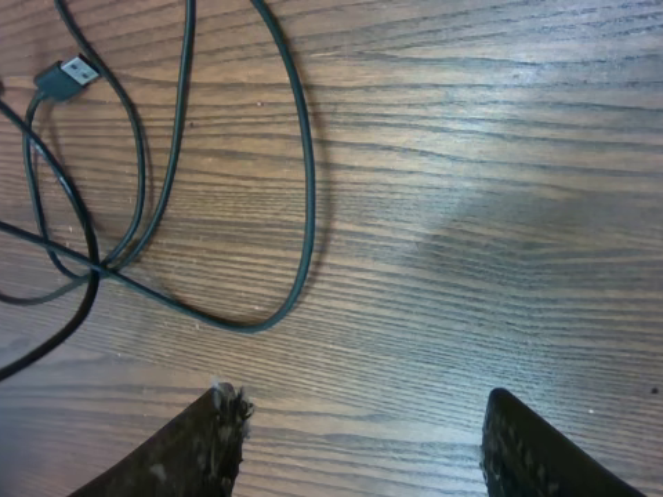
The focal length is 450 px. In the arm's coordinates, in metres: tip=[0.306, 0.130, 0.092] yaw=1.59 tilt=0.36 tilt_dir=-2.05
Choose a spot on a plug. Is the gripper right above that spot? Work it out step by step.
Plug: pixel (65, 76)
Where the gripper would land: (448, 271)
Error right in the image ≈ -0.192 m
Error up in the image ≈ 0.084 m
Image right, in the arm's axes = (cos(yaw), sin(yaw)) = (cos(1.59), sin(1.59)) = (-0.019, 1.000)
Image up, in the arm's axes = (-sin(yaw), cos(yaw)) = (-1.000, -0.019)
Move = error right × image right + error up × image up = -0.192 × (-0.019, 1.000) + 0.084 × (-1.000, -0.019) = (-0.080, -0.194) m
New position = tip + move = (0.306, 0.130) + (-0.080, -0.194) = (0.226, -0.064) m
Length of the move = √((-0.080)² + (-0.194)²) = 0.210 m
Lined up (within 0.02 m)? 0.210 ≥ 0.02, so no
